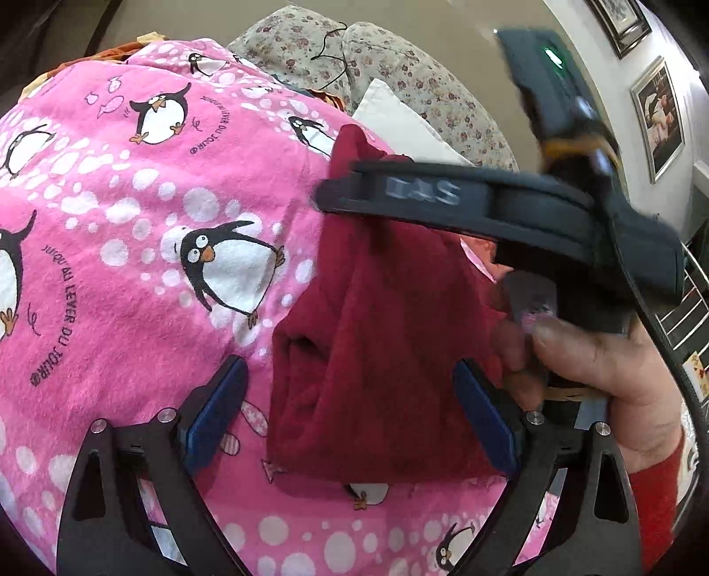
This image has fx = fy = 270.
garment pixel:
(381, 346)
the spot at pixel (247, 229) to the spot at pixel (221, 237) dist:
1.4 cm.
